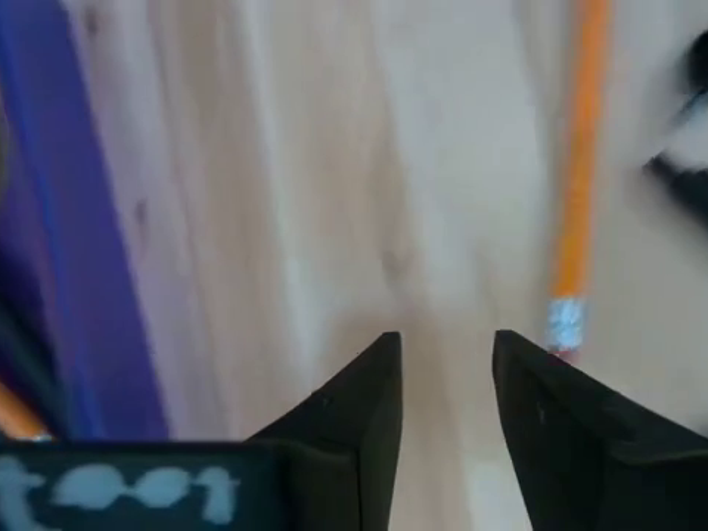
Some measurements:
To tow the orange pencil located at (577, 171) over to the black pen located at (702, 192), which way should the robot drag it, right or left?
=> Right.
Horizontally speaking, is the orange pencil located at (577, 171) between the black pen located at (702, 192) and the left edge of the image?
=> Yes.
